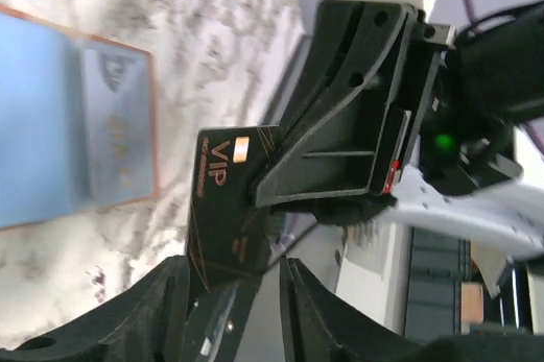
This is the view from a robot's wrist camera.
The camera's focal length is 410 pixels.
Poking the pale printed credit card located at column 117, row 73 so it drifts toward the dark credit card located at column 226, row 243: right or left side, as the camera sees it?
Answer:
left
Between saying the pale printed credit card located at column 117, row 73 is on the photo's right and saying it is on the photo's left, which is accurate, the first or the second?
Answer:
the second
